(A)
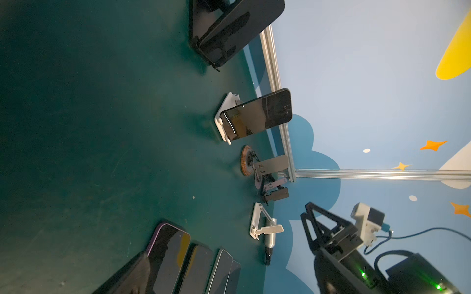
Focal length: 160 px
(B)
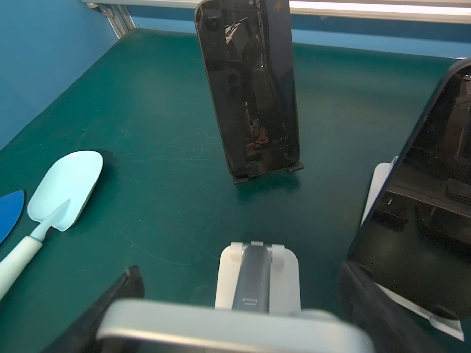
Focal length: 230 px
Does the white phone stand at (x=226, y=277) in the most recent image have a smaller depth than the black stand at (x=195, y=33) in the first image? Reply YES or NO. YES
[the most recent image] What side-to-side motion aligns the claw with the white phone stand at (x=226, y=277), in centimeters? 0.5 cm left
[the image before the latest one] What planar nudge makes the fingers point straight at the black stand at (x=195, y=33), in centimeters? 5.8 cm left / 14.6 cm up
